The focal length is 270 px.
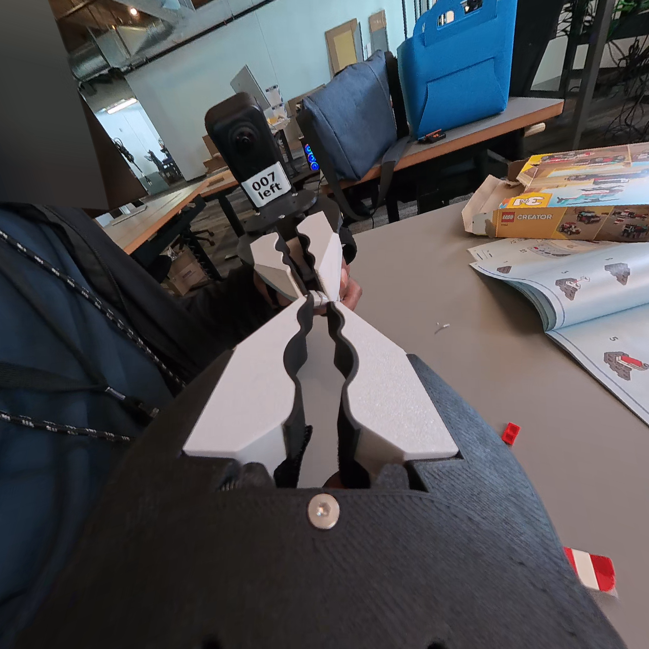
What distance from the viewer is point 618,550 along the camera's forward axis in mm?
157

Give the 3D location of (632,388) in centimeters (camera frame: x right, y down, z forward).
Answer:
(24.0, 5.0, 21.2)

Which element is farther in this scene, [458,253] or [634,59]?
[634,59]

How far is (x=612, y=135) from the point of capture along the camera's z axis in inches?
82.42

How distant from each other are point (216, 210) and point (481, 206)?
502.0 centimetres

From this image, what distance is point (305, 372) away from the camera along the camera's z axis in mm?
333

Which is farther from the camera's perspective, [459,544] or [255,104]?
[255,104]

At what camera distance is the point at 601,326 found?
0.832 feet

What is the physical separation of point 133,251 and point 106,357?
1.261 meters

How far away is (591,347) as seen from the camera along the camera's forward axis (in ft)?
0.797

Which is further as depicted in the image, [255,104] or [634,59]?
[634,59]

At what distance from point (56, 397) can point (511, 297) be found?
1.426 ft

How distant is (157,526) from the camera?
0.050 meters

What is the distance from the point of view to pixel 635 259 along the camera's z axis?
25.1cm

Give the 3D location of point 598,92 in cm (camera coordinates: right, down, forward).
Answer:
(189.8, -161.2, 188.8)

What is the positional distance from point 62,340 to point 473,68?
1188 millimetres

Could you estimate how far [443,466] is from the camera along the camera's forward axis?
63 mm
